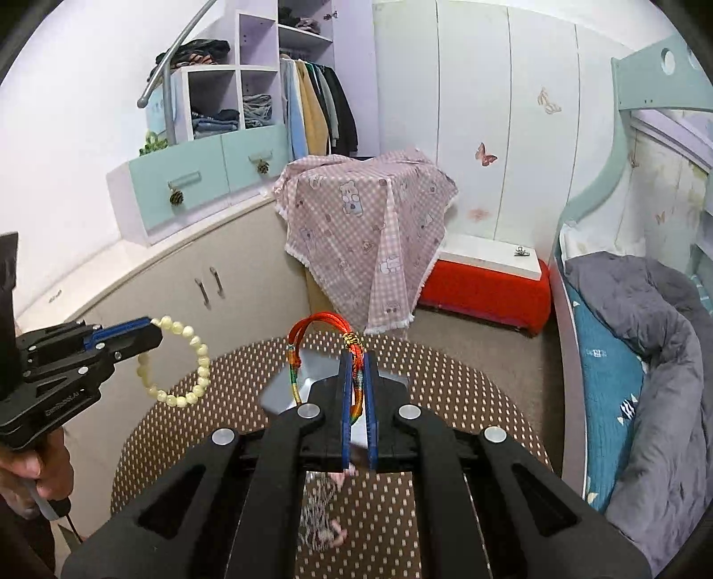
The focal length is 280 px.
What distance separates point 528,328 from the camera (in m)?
1.27

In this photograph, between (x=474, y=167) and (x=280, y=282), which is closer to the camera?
(x=280, y=282)

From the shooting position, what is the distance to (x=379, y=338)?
1.421 ft

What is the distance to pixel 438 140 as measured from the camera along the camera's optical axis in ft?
4.31

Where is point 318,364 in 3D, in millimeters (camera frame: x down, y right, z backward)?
(86, -42, -311)

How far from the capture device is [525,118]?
1.02 meters

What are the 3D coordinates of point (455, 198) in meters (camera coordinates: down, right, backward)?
(-0.508, 0.551, -1.384)

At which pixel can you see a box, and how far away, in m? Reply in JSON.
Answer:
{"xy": [366, 232], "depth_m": 0.987}

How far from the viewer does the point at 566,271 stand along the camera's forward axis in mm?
1038

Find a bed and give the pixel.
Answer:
(632, 356)

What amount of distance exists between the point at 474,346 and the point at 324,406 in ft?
4.57

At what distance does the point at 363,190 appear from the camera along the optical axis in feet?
3.02

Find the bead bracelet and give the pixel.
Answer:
[199,349]

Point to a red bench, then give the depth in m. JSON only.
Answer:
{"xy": [485, 290], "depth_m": 1.292}

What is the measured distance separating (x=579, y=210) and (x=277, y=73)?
5.473ft

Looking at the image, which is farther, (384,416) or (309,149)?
(309,149)

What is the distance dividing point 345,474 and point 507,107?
1.61 meters

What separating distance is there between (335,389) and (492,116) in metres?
1.57

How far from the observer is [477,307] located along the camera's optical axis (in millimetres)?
1366

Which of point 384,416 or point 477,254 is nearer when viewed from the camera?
point 384,416

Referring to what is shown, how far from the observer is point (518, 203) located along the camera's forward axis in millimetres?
1287
